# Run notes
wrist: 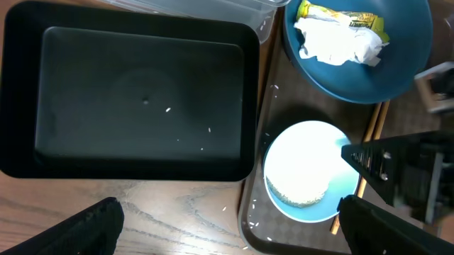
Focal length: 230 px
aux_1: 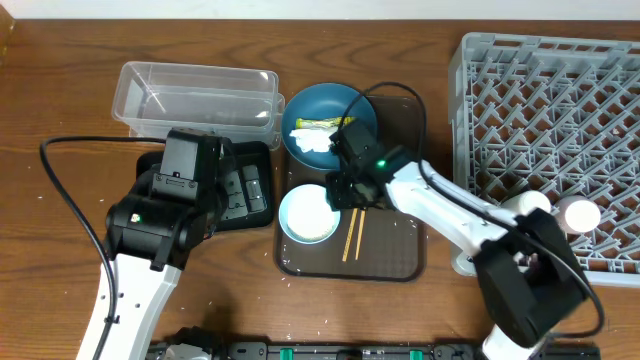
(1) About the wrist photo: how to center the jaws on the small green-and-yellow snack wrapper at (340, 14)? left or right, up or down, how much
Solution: 15.1cm to the right, then 7.4cm up
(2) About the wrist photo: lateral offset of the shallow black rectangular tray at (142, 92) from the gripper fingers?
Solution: 10.9cm to the left
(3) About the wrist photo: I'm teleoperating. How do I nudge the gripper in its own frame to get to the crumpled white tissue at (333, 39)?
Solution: 13.4cm to the right, then 4.5cm up, then 24.2cm forward
